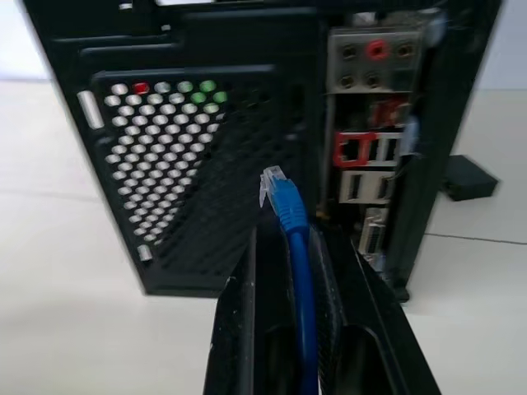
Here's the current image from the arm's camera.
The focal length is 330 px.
Input: Which is at less depth: the red-framed port @ column 365, row 139 or the small red-edged port @ column 377, row 48?
a. the red-framed port b. the small red-edged port
Output: b.
Input: What's the actual width across the red-framed port @ column 365, row 139?
a. 0.017m b. 0.056m c. 0.031m
Output: a.
